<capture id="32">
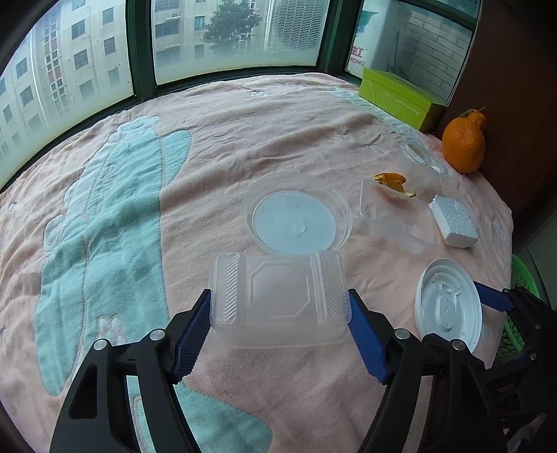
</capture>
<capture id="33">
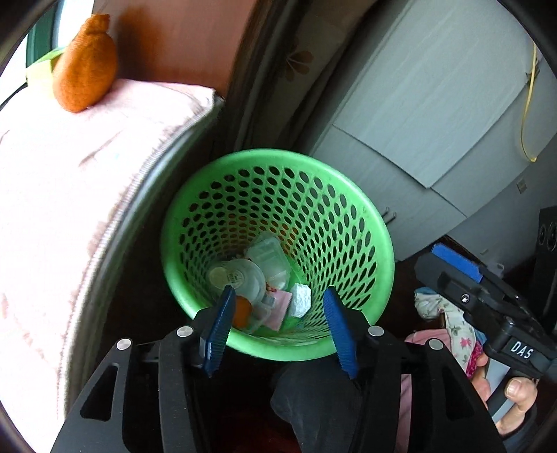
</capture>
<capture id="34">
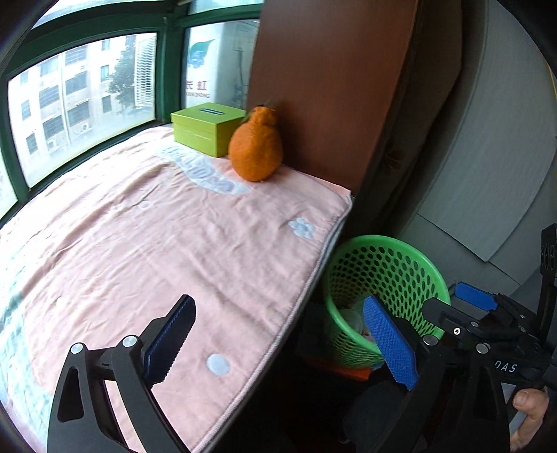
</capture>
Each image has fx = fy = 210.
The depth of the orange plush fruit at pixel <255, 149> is 14 in.
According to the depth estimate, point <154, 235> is 11 in from the camera.
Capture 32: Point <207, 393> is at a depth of 4 in.
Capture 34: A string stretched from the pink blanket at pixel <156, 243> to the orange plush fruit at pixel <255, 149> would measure 9 in.
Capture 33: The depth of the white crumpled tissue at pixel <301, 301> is 15 in.
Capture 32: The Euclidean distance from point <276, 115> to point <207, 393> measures 15 in.
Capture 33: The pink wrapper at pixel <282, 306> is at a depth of 15 in.
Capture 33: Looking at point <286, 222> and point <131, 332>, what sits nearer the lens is point <131, 332>.
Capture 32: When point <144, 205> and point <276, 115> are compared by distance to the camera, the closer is point <144, 205>.
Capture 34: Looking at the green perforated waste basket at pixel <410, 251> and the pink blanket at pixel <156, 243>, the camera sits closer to the pink blanket.
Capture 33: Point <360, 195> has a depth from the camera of 11 in.
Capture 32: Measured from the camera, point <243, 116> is 12 in away.
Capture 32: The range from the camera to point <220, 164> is 9 in.
